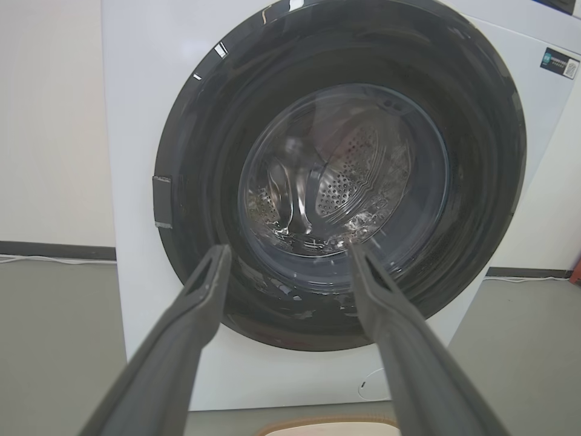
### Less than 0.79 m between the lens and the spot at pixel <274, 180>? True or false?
true

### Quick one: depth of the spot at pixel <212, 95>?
0.307 m

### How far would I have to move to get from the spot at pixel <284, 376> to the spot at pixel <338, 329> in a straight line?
0.167 m

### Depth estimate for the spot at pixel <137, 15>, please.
0.285 m

